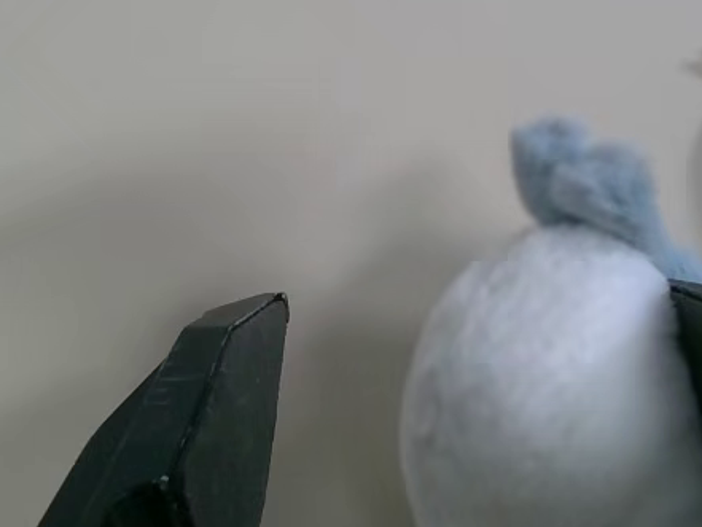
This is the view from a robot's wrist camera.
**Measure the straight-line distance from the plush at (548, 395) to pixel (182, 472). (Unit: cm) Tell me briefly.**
Looks like 4.7cm.

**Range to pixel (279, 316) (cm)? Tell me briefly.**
The camera is 10.3cm from pixel (279, 316).

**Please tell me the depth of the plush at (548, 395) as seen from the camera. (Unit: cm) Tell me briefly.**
Somewhere near 8.3cm.

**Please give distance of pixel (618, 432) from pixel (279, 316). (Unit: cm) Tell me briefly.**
The distance is about 5.4cm.

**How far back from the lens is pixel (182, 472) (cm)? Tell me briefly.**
About 6.3cm.

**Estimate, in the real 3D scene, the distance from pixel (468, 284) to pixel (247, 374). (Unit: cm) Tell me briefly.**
Best guess: 3.7cm.

